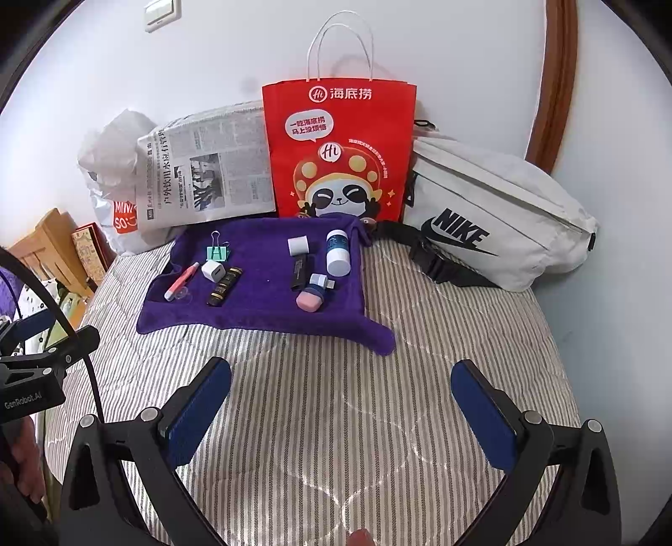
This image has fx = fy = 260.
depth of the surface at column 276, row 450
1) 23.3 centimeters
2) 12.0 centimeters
1)
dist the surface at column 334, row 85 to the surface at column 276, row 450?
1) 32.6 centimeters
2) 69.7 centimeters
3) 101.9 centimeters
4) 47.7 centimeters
4)
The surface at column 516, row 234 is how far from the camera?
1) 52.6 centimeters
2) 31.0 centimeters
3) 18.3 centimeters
2)
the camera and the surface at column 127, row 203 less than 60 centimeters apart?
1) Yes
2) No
1)
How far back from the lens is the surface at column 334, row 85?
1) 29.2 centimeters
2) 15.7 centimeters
1)
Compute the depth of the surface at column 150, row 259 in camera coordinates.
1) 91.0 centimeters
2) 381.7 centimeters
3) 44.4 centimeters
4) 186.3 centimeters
3)
